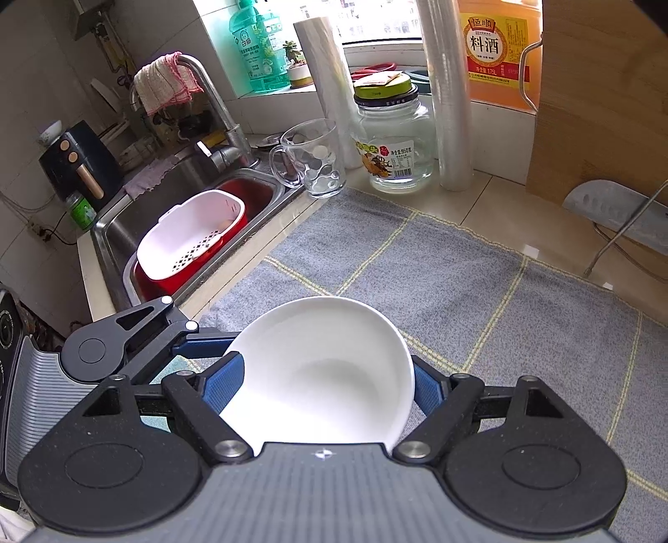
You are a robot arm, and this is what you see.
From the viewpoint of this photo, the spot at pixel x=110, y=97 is 896 mm away.
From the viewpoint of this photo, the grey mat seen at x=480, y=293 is 268 mm away.
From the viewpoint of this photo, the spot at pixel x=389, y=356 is 129 mm away.
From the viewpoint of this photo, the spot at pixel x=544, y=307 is 237 mm away.
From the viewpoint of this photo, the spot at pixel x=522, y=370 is 212 mm away.
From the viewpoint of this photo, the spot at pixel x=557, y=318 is 225 mm away.
